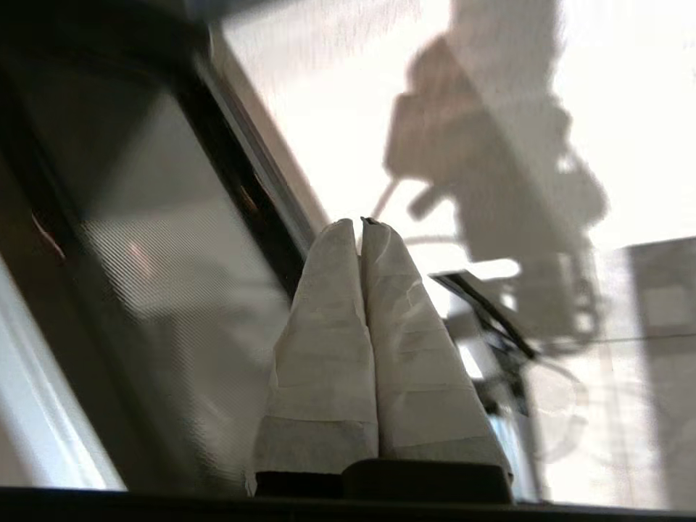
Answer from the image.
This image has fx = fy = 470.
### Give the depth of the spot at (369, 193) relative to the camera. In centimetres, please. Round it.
About 38 cm.

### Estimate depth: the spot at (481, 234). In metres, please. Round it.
The spot at (481, 234) sits about 0.36 m away.

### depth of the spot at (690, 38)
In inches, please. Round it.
I'd say 12 in.

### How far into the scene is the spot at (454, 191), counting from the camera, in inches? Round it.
Approximately 14 in.

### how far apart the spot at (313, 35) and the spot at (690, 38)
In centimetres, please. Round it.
Estimated: 25 cm.

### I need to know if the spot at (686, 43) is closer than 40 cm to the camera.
Yep.

